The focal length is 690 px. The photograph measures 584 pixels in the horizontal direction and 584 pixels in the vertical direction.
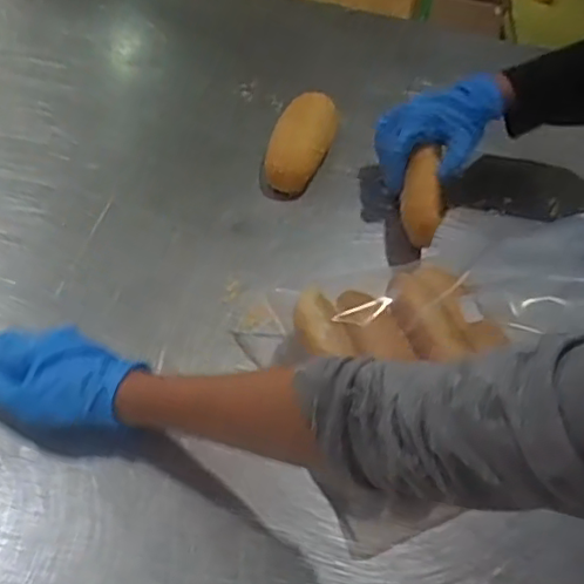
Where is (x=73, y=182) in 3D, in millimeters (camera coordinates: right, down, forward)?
(-234, -117, 725)

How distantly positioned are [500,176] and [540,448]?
607 mm

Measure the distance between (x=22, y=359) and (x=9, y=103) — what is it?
1.391 feet

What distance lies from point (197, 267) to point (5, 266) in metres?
0.181

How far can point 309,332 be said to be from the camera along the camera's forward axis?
0.565 metres

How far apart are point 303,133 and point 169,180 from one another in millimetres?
155

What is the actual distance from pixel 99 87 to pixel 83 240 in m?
0.264

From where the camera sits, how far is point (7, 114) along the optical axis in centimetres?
78.2

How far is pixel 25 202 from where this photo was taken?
0.691 metres

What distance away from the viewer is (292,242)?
28.18 inches

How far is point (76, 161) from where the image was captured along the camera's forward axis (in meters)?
0.749

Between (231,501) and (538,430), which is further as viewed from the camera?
(231,501)

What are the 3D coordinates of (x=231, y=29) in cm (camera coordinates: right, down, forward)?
(-9.5, -40.1, 107.4)

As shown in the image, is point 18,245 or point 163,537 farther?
point 18,245

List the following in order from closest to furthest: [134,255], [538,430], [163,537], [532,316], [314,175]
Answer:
1. [538,430]
2. [163,537]
3. [532,316]
4. [134,255]
5. [314,175]

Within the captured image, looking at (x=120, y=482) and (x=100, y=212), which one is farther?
(x=100, y=212)

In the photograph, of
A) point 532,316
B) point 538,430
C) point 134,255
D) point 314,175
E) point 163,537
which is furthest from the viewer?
point 314,175

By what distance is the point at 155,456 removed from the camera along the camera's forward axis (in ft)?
1.702

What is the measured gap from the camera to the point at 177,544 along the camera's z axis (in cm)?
48.1

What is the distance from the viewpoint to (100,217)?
689mm

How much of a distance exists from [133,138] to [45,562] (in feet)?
1.621

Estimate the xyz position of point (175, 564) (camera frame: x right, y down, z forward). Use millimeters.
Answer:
(-82, 192, 472)

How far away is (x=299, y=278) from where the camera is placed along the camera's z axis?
68.4 centimetres
